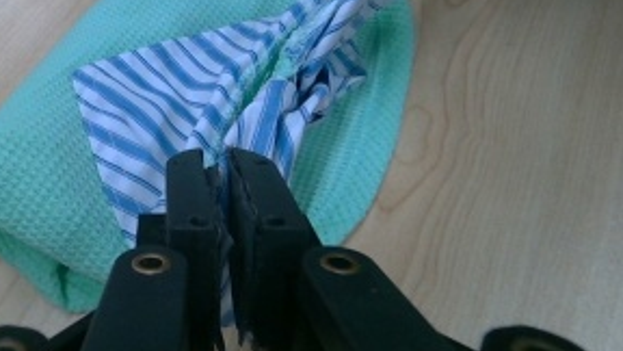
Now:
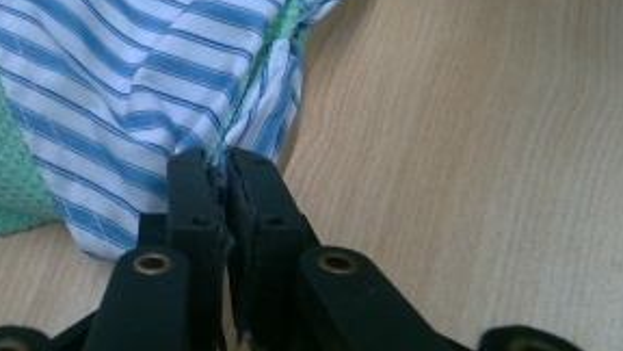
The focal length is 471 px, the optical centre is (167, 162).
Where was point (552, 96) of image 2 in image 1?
out of view
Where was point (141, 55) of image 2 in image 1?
hidden
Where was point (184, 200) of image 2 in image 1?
on the gripper
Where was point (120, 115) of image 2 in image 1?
hidden
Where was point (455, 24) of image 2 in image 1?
[564, 188]
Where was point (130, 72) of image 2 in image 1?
hidden
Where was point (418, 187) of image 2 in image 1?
hidden
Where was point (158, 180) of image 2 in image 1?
hidden
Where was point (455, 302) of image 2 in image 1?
out of view
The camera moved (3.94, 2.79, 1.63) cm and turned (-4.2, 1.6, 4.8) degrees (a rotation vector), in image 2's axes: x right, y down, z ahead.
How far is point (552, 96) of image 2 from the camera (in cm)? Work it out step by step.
Match in image 1: out of view, so can't triangulate
Depth ≈ 13.0 cm
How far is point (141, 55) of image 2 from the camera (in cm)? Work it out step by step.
Match in image 1: hidden, so can't triangulate
Depth ≈ 13.1 cm
